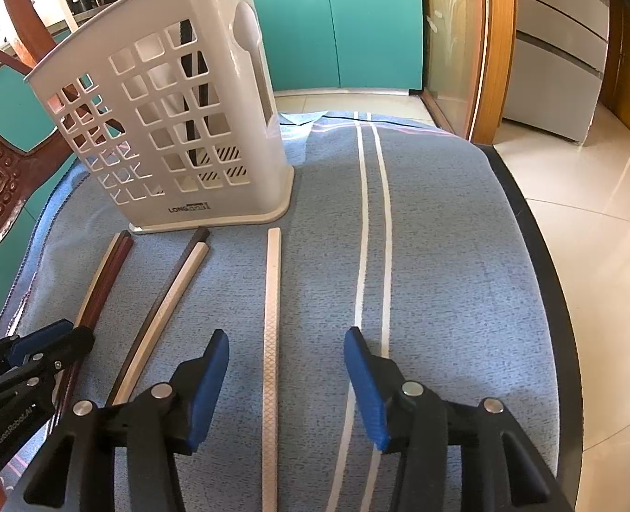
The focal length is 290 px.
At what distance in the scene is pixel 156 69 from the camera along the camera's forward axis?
0.098 meters

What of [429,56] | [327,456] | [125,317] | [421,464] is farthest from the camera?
[429,56]

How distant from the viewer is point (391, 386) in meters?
0.079

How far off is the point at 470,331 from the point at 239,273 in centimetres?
12.5

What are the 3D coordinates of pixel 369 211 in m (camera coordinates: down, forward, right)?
(-0.026, 0.167, 0.033)

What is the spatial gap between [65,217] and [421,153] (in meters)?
0.322

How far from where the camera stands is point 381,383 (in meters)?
0.081

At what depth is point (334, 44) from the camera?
1.079 meters

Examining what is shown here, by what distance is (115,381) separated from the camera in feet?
0.388

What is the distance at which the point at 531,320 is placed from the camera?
105 mm

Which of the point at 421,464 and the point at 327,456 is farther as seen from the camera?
the point at 327,456

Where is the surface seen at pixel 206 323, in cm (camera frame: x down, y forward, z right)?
(3.6, 14.0, -5.7)

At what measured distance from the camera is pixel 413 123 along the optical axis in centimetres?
25.2

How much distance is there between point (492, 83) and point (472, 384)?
3.401 feet

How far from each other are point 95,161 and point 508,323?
256mm

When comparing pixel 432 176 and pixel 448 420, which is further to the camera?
pixel 432 176

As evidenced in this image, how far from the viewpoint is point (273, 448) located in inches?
3.79

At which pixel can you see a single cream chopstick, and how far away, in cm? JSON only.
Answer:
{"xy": [271, 324], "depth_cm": 12.9}
